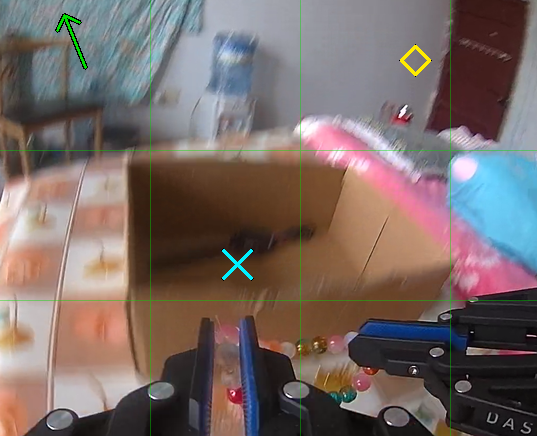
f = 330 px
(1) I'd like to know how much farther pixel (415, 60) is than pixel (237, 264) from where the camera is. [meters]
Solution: 2.04 meters.
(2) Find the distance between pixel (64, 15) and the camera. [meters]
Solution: I'd estimate 1.23 meters.
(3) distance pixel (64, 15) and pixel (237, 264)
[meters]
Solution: roughly 1.76 meters
